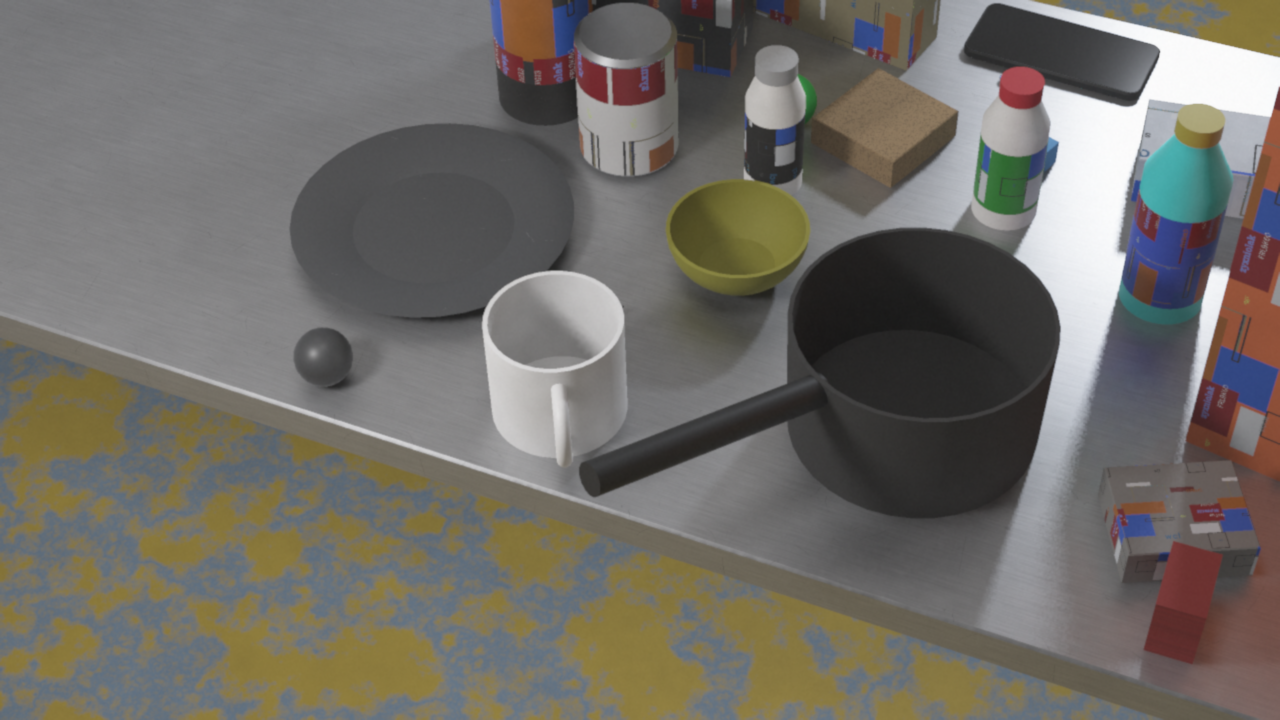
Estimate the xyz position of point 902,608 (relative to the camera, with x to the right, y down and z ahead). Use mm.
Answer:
(160, 152, 1240)

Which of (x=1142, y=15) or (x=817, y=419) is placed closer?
(x=817, y=419)

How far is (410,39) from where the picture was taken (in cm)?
163.1

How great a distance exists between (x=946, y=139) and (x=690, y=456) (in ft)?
1.474

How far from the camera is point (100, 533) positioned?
220.2 cm

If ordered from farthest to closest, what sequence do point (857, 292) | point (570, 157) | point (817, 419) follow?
1. point (570, 157)
2. point (857, 292)
3. point (817, 419)

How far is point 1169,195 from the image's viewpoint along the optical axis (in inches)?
51.88

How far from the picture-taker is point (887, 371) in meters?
1.366

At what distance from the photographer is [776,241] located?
144.7 cm

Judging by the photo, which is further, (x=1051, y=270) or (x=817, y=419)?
(x=1051, y=270)

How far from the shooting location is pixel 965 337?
4.529 feet

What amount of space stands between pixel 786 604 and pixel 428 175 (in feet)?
2.572

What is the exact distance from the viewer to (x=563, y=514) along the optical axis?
1.318 metres

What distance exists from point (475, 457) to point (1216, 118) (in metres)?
0.524

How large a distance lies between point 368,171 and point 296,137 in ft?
0.265

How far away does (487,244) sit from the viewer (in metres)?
1.460

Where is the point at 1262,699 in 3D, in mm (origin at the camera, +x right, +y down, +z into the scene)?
(363, 198, 1187)
